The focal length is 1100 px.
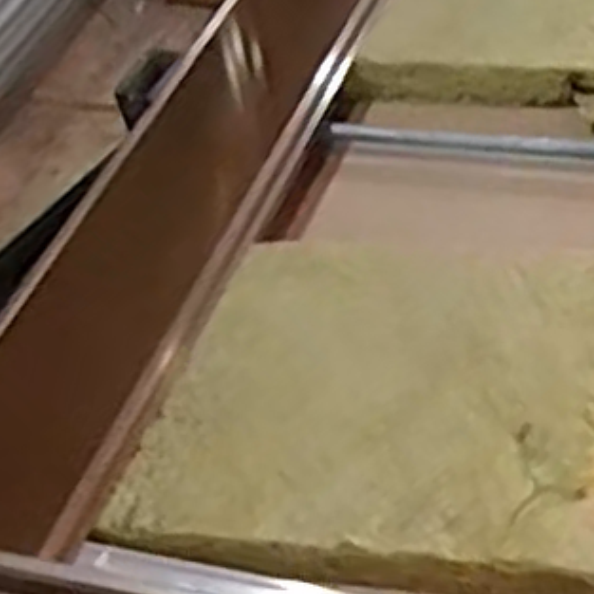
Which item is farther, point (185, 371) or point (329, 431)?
point (185, 371)

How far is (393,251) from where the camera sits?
3.148 ft

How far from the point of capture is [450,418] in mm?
785

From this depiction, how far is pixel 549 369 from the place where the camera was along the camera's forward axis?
80.6 centimetres

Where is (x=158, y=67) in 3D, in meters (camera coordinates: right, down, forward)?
(-0.140, -0.234, 1.193)

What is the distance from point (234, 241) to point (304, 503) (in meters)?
0.31

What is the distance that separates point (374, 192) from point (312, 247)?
112 millimetres

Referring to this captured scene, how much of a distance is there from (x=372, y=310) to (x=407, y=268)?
63 millimetres

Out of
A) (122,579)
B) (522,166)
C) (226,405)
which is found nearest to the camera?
(122,579)

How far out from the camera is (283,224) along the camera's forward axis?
3.580ft

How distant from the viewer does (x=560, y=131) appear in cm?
108.3

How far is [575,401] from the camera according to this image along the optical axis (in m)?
0.77

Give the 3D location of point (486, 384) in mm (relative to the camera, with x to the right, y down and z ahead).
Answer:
(140, 64, 807)

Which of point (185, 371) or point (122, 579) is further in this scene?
point (185, 371)

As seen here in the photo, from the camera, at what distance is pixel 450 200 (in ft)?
3.36

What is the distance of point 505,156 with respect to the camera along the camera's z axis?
106.8cm

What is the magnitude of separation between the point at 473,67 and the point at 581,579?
63.7 cm

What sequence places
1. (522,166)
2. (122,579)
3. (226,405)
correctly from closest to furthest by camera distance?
1. (122,579)
2. (226,405)
3. (522,166)

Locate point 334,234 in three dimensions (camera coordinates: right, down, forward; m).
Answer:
(0.035, -0.055, 0.996)

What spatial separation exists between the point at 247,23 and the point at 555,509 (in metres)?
2.27

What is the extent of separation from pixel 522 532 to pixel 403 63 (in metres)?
0.64

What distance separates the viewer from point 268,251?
3.149 feet
